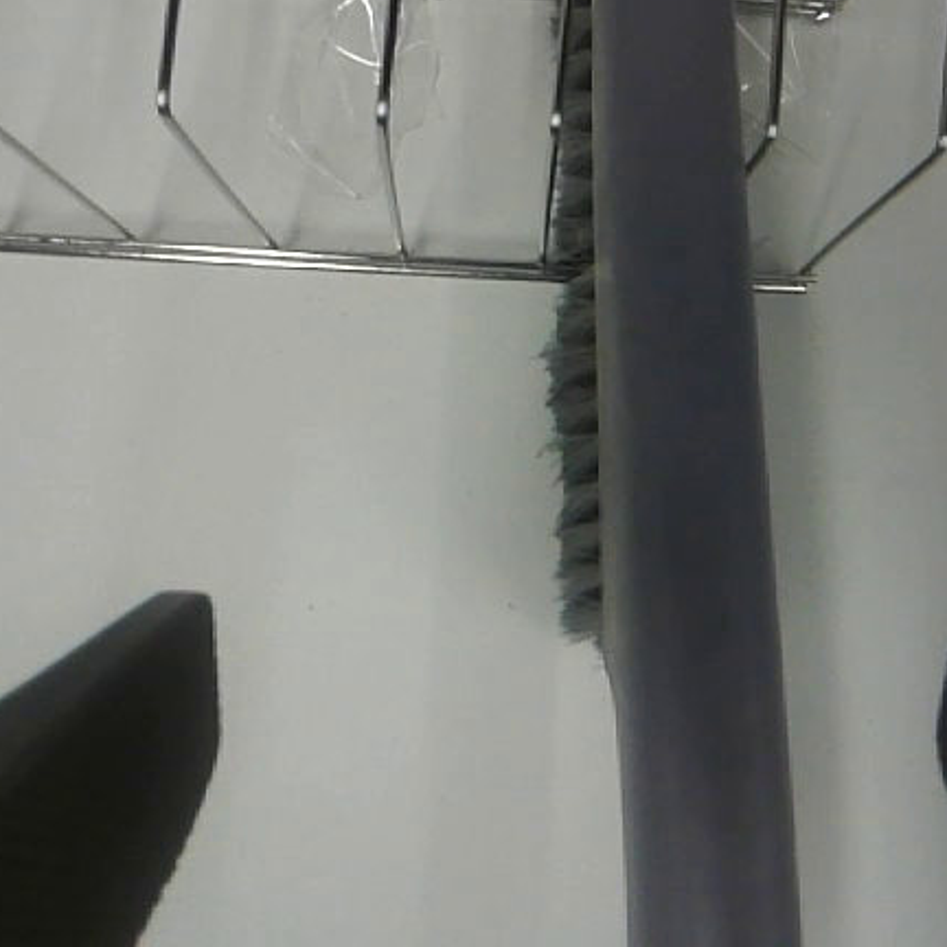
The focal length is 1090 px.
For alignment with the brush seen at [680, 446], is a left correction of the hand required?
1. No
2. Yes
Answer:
1. No
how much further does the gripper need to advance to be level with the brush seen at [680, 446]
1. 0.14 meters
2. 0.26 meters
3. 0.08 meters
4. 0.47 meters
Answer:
3. 0.08 meters
